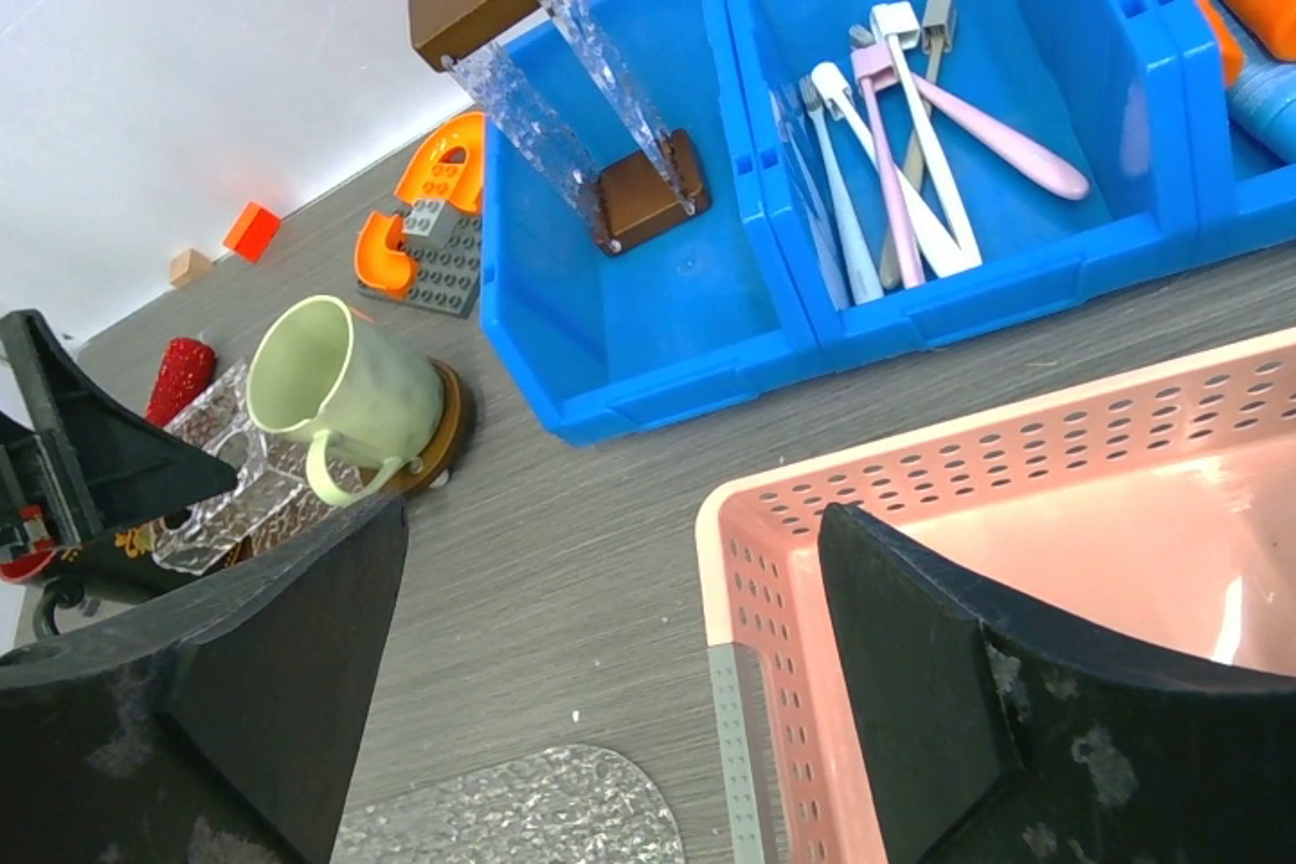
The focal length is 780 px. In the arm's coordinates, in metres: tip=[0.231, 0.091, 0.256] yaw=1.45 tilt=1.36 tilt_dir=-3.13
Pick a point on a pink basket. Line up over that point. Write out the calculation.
Pink basket: at (1129, 494)
Going straight down, the gripper lands at: (890, 682)
Offset right in the picture ≈ 0.109 m
Offset up in the picture ≈ 0.069 m
Picture right, in the arm's axes = (cos(yaw), sin(yaw)) = (cos(1.45), sin(1.45)) = (0.121, 0.993)
Picture up, in the arm's axes = (-sin(yaw), cos(yaw)) = (-0.993, 0.121)
Move = offset right × picture right + offset up × picture up = 0.109 × (0.121, 0.993) + 0.069 × (-0.993, 0.121) = (-0.055, 0.117) m
Target = tip + move = (0.231, 0.091) + (-0.055, 0.117) = (0.176, 0.208) m
Distance to move = √((-0.055)² + 0.117²) = 0.129 m
Lined up already (within 0.02 m)? 0.129 ≥ 0.02, so no
